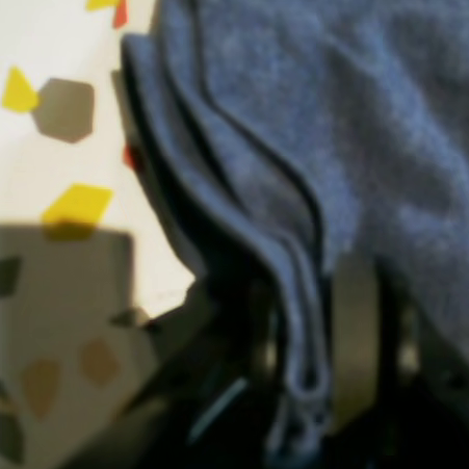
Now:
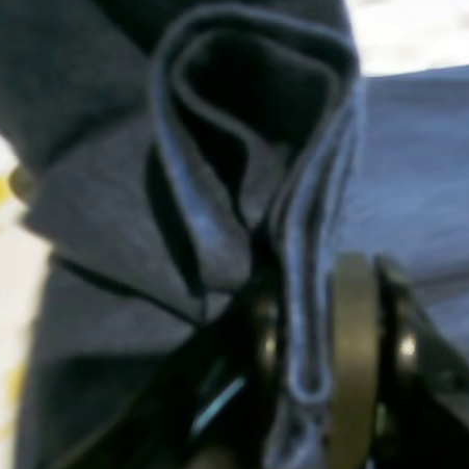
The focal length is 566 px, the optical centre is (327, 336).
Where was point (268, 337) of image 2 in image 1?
on the gripper
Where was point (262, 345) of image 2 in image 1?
on the gripper
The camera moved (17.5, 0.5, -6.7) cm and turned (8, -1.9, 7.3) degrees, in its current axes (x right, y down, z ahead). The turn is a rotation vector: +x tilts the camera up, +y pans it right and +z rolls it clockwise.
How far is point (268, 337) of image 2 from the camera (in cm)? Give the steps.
In image 1: it moves with the camera, so can't triangulate
Depth ≈ 9.9 cm
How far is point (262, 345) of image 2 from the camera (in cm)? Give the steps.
In image 1: it moves with the camera, so can't triangulate
Depth ≈ 9.8 cm
